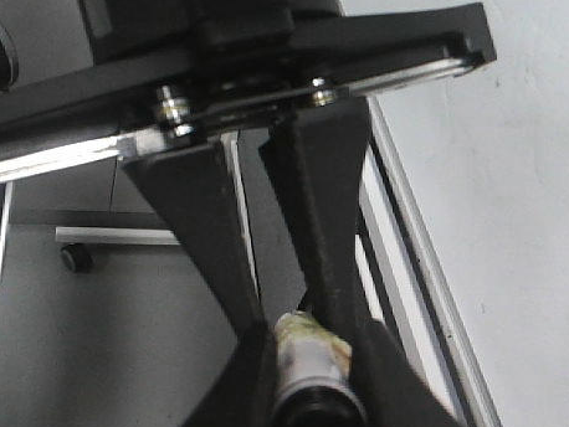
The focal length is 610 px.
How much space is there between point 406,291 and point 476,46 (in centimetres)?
32.9

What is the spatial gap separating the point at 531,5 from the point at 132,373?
1.037 metres

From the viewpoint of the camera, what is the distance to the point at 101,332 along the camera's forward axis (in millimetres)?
1222

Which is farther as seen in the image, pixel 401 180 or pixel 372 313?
pixel 372 313

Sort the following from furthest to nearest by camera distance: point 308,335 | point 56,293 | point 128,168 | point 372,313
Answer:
point 56,293
point 372,313
point 128,168
point 308,335

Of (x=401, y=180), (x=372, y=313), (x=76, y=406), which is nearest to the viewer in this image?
(x=401, y=180)

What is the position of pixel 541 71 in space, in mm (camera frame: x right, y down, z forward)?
(145, -80, 336)

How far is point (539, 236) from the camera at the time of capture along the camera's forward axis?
1.089 feet

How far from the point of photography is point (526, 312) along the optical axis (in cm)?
34.0

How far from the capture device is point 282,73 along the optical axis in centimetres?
14.9

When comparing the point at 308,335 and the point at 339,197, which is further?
the point at 339,197

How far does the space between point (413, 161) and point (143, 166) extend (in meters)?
0.354

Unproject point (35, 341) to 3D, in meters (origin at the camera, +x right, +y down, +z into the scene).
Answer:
(-0.463, 0.239, 1.178)

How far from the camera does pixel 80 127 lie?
0.146 metres

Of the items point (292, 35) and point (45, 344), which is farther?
point (45, 344)

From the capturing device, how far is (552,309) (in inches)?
12.61

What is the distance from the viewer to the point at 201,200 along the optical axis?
0.477 feet

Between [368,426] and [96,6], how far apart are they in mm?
111

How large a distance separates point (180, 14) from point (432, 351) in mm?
362

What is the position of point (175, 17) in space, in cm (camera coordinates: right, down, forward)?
(-2.3, -4.2, 13.3)

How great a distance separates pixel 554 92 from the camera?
0.326m

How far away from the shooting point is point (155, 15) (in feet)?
0.441
